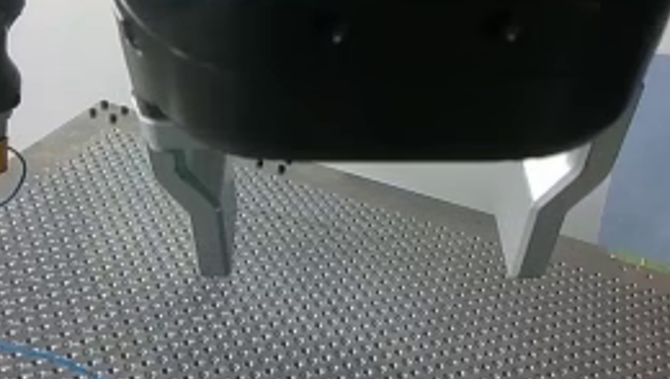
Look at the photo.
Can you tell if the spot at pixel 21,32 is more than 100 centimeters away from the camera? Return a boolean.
true
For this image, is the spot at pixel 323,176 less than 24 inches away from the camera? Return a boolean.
false
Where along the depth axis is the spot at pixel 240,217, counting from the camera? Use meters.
0.885 meters or so.
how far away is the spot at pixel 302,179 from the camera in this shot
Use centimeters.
Its depth is about 98.5 centimeters.
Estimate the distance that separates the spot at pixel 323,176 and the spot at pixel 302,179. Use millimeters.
About 29 millimeters apart.
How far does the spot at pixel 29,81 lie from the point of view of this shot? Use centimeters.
About 167.8 centimeters.
